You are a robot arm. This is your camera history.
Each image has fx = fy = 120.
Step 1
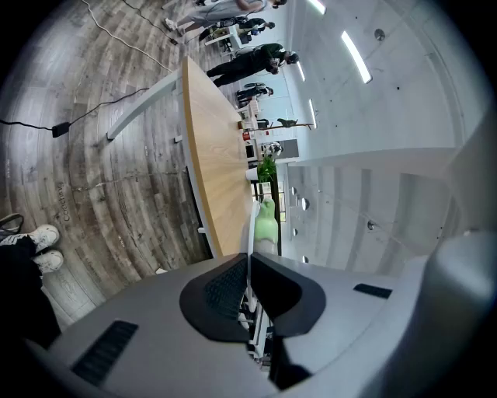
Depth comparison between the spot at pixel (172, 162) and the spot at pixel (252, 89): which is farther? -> the spot at pixel (252, 89)
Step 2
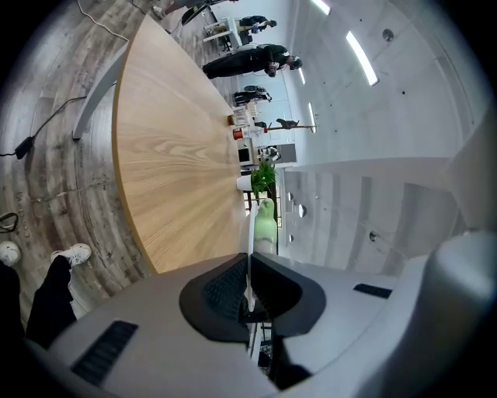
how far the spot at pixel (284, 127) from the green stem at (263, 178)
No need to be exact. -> 4 ft
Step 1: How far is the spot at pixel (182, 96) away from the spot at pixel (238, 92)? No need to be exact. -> 17 ft
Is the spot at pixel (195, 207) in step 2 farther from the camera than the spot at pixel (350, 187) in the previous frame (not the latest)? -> no
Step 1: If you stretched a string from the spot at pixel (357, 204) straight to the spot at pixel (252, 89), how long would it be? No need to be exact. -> 17 ft
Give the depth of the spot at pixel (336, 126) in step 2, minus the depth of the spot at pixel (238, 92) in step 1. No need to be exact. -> -2 ft
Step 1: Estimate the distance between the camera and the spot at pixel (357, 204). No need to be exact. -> 9 ft
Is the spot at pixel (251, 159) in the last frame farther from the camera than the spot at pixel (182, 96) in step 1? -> yes
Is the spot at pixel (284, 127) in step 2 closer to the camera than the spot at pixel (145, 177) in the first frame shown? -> no
